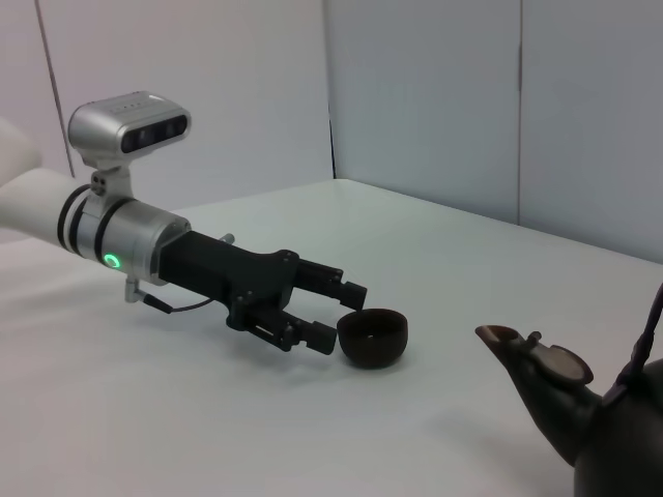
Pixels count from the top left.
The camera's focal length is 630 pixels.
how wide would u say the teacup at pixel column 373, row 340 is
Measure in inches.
1.9 in or so.
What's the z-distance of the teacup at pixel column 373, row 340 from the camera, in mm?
It's 440 mm away.
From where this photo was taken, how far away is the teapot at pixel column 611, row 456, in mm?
221 mm or so.
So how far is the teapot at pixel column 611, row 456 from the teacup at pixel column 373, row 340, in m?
0.231 m
